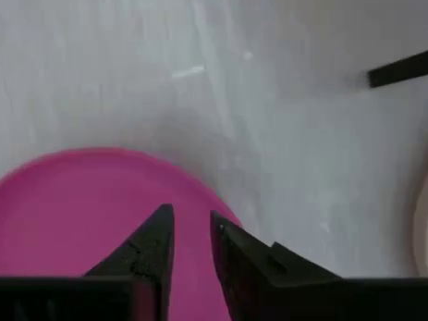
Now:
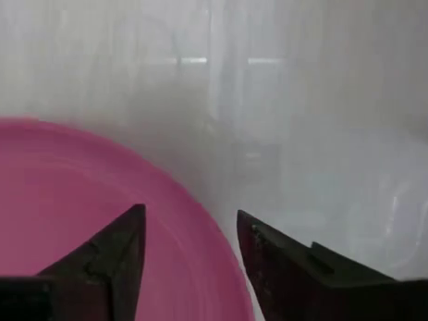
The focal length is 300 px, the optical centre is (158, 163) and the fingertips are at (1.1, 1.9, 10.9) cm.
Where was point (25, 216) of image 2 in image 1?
[85, 221]
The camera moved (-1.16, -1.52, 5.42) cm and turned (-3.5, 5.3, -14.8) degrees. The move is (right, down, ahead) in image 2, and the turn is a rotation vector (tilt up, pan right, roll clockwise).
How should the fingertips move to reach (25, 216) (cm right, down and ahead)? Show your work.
Match in image 1: (85, 221)
Lens distortion: small
With the camera's turn undone = (85, 221) rotated by (3.5, -5.3, 14.8) degrees = (45, 179)
Parallax in y = 179 - 216 = -37 px
Pixels from centre = 179 - 163 = 16 px
Depth = (focal length * move down - pixels from centre * move ahead) / parallax = (300 * (-1.52) - 16 * 5.42) / (-37) = (-456 - 86.72) / (-37) = -542.72 / (-37) = 14.7 cm
Right of the camera = (x - centre x) * depth / focal length = (25 - 158) * 14.7 / 300 = -6.5 cm
Down from the camera = (y - centre y) * depth / focal length = (216 - 163) * 14.7 / 300 = 2.6 cm
Offset = (right, down, depth) - fingertips = (-6.5, 2.6, 14.7) - (1.1, 1.9, 10.9) = (-7.6, 0.7, 3.8) cm
Is that point where the fingertips would close? no
